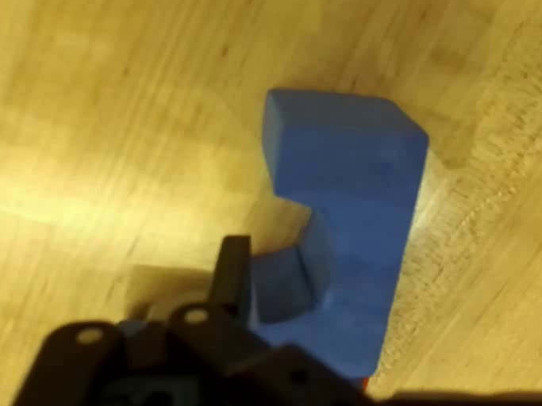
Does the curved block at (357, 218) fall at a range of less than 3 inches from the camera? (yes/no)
No.
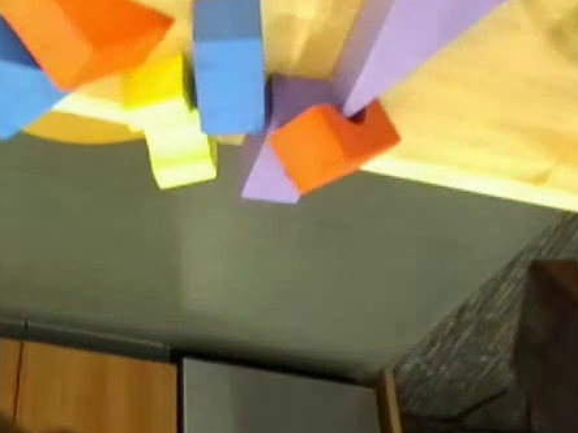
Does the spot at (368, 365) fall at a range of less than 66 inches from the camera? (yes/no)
No.
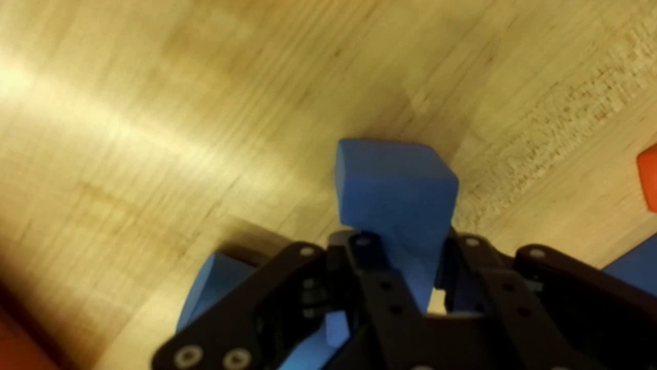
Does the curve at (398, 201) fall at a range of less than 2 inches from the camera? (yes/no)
No.
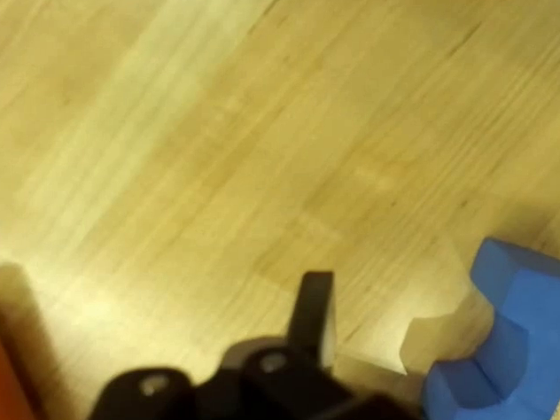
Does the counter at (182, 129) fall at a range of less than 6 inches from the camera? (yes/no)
No.
